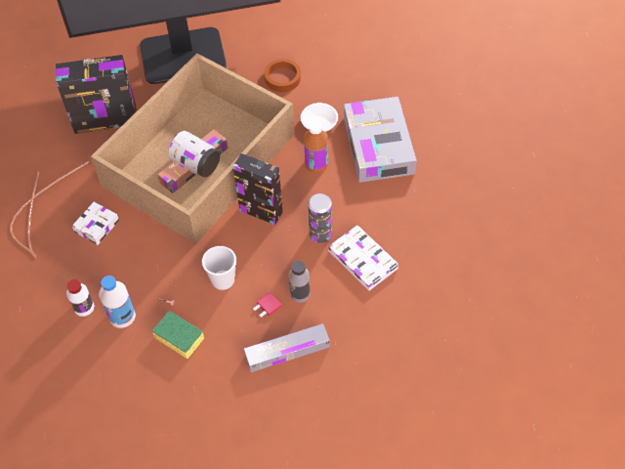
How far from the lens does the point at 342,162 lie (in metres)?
2.327

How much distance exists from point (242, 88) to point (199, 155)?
0.225 meters

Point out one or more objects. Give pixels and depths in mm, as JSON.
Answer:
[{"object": "monitor", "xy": [160, 47], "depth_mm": 2542}]

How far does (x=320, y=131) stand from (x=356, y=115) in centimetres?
16.7

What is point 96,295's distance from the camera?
2.133 m

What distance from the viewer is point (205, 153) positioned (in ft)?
7.376

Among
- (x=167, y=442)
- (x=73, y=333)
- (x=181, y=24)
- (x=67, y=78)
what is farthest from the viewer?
(x=181, y=24)

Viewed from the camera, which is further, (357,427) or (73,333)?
(73,333)

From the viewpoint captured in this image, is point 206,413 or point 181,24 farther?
point 181,24

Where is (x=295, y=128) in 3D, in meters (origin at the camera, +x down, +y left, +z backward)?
(-0.271, 0.044, -2.390)

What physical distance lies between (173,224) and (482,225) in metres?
0.733

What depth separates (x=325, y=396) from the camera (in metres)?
1.988

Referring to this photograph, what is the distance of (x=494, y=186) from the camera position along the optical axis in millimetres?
2279

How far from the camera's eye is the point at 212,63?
2.355m

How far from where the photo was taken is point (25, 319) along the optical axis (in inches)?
82.82

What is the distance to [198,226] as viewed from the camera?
2.170 m

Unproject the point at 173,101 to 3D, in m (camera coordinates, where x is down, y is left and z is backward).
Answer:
(-0.339, 0.354, -2.371)

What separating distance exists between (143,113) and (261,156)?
308mm
